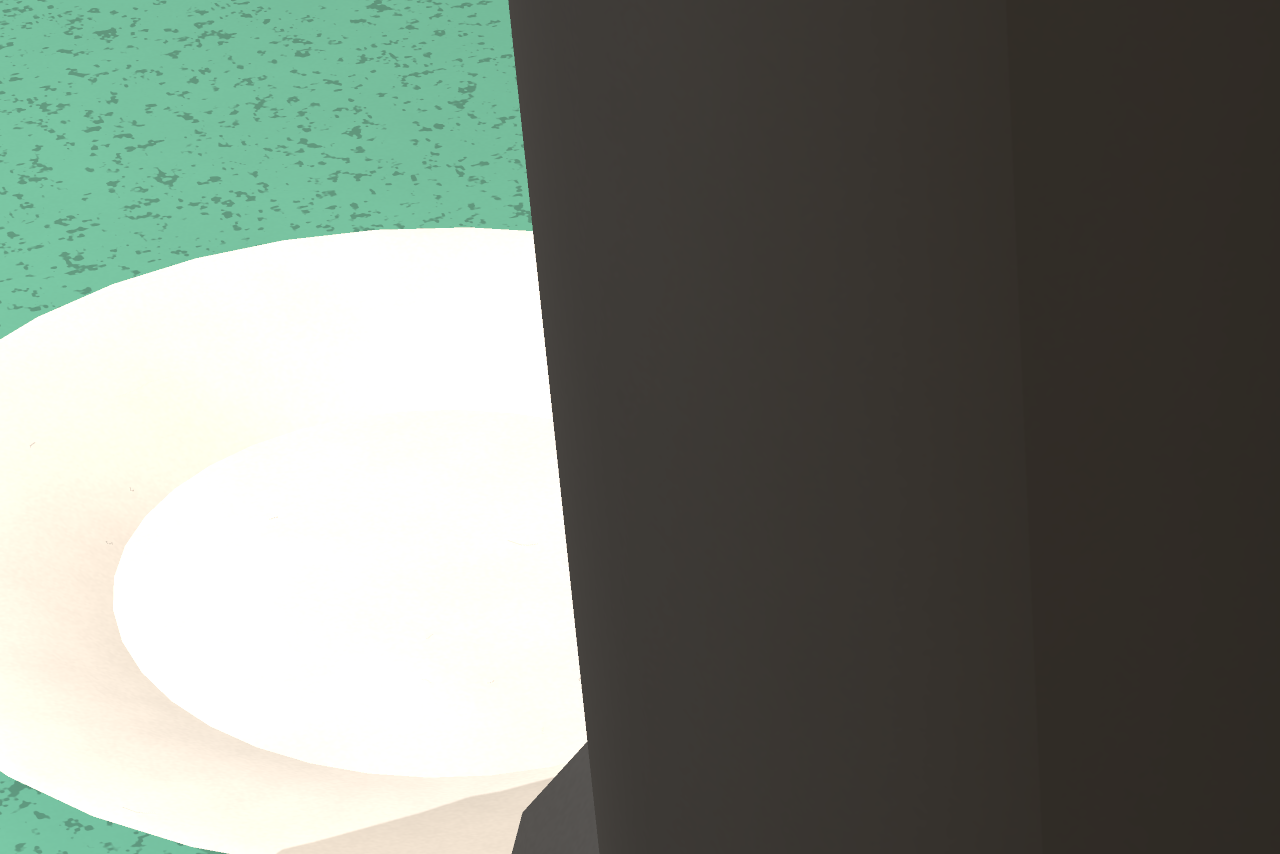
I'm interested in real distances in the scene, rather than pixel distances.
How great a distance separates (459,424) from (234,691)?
79mm

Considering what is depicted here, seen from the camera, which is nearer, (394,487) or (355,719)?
(355,719)

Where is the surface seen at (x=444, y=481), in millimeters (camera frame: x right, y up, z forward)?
(-30, -8, 718)

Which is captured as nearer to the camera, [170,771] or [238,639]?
[170,771]

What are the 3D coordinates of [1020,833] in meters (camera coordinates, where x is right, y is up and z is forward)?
(0.028, -0.030, 0.348)

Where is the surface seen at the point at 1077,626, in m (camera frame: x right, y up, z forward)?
(0.032, -0.014, 0.338)

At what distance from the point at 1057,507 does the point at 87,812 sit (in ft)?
1.028

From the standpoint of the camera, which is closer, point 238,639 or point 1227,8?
point 1227,8

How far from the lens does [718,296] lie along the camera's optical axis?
0.334 m

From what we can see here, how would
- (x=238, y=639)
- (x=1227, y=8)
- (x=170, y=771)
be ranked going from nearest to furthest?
(x=1227, y=8), (x=170, y=771), (x=238, y=639)

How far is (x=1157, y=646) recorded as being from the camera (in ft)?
1.116

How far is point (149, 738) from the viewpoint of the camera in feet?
2.129

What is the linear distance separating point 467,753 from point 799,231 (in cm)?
33.9

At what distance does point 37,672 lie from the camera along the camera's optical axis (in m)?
0.661

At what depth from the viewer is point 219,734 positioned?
2.163 feet

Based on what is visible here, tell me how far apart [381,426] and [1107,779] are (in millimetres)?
394

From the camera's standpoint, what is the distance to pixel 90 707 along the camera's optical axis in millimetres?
654

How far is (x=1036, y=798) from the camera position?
34.6cm

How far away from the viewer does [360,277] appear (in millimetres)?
752

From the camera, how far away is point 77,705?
654 millimetres

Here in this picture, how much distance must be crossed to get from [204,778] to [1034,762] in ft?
1.012

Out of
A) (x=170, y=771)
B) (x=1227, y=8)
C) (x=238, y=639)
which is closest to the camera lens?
(x=1227, y=8)
